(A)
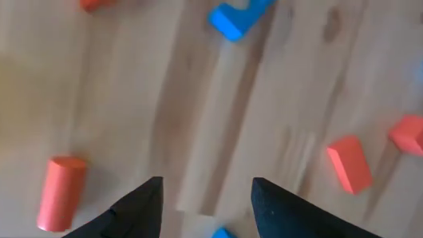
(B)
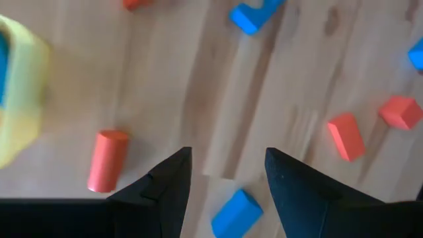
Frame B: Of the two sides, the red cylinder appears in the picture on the left.
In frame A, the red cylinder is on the left.
